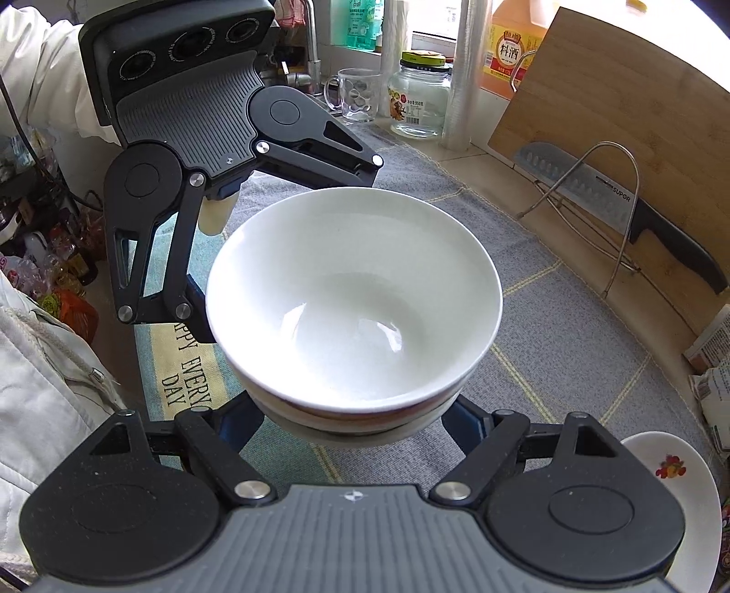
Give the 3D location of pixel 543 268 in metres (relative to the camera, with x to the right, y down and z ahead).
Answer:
(0.203, -0.047, 0.321)

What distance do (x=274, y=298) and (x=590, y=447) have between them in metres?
0.128

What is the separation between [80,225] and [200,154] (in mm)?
2063

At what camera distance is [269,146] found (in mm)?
157

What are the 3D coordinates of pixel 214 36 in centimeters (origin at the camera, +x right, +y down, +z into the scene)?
(-6.2, -12.4, 10.5)

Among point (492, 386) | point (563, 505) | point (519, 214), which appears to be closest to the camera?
point (563, 505)

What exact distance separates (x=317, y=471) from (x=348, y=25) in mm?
992

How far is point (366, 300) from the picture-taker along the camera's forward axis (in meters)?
0.156

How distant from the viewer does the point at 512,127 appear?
354 millimetres

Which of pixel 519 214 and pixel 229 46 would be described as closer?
pixel 229 46

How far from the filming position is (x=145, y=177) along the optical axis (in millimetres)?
130

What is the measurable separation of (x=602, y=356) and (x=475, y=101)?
0.409 metres

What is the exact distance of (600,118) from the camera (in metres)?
0.258

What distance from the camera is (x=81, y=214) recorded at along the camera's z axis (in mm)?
1503

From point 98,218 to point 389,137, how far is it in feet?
6.286

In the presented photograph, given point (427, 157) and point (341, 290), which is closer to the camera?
point (341, 290)

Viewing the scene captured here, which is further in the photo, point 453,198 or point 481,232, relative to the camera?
point 453,198

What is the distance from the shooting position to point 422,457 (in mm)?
204

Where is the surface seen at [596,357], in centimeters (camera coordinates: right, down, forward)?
(22.2, 4.1, 25.1)

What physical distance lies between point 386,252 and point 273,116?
9.8 cm

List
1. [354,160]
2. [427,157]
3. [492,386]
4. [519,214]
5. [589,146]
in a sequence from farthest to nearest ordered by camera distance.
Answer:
[427,157]
[519,214]
[589,146]
[492,386]
[354,160]

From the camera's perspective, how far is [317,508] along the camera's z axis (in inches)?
2.01

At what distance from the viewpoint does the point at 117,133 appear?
11.8 centimetres
